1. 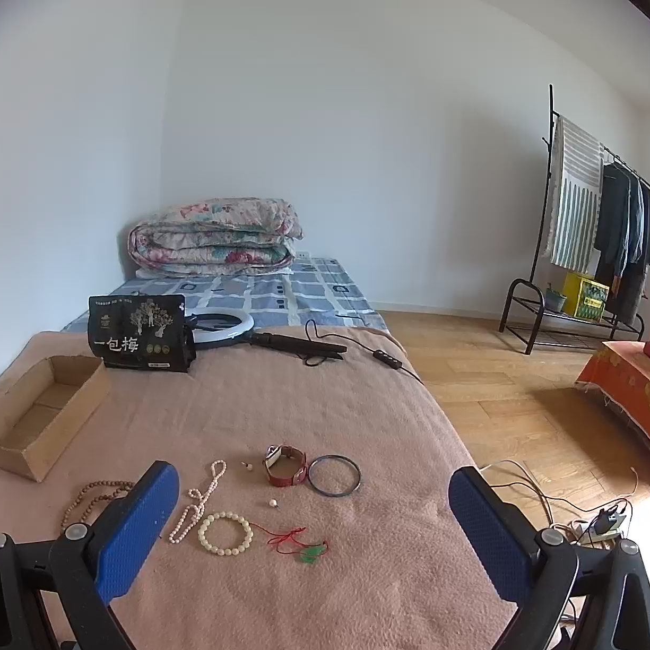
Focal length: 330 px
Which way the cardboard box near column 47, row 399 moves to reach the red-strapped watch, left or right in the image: right.
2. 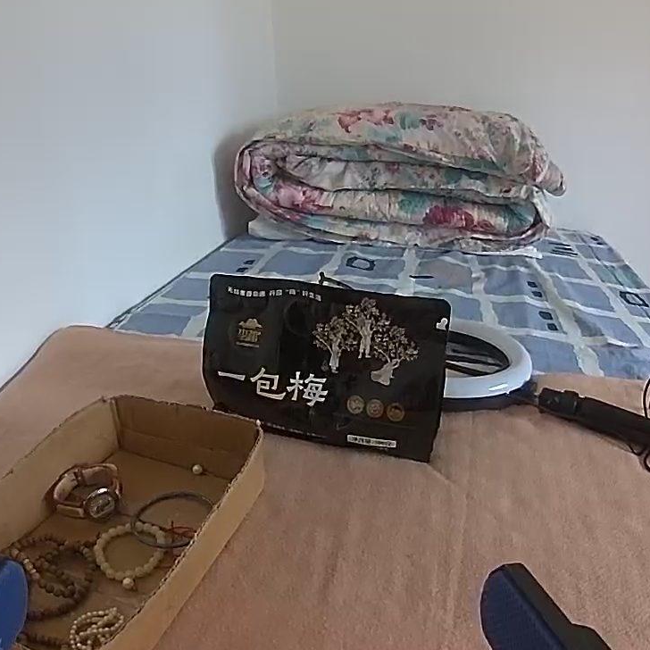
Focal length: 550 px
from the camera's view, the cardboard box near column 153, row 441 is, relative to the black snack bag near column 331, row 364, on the left.
